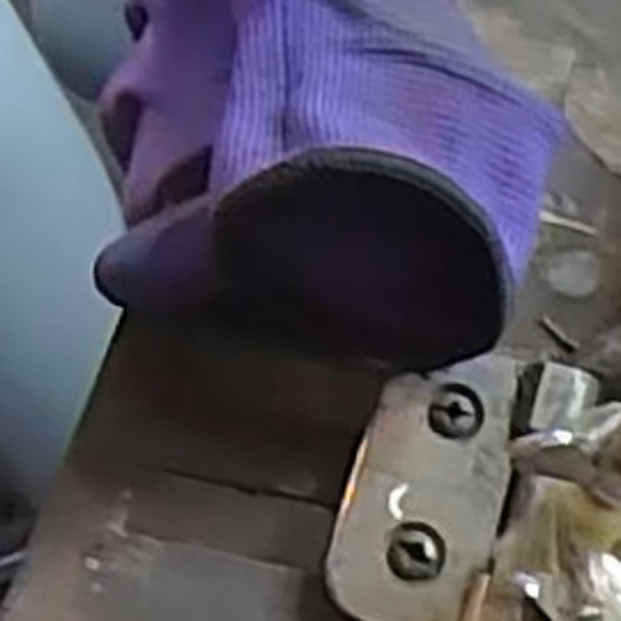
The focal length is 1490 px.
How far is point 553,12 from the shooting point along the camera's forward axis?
354 millimetres

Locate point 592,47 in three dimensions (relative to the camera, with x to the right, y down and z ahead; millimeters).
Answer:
(67, -63, 350)

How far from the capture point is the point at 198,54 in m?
0.357

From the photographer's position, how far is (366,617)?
29.6 cm

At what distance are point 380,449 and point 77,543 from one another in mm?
66

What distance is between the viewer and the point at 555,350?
1.058 feet

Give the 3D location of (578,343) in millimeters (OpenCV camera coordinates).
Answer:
(58, 7, 322)

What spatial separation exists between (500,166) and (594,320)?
4.2cm

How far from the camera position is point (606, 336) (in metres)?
0.322

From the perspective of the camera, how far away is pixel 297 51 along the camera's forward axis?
1.038 feet

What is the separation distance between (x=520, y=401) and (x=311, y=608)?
60 millimetres

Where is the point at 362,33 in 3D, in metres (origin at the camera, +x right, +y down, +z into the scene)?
(0.011, -0.059, 0.317)

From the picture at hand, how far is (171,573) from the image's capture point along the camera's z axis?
31.0cm

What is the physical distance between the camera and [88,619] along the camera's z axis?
30.7 cm

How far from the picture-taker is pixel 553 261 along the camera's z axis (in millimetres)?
330
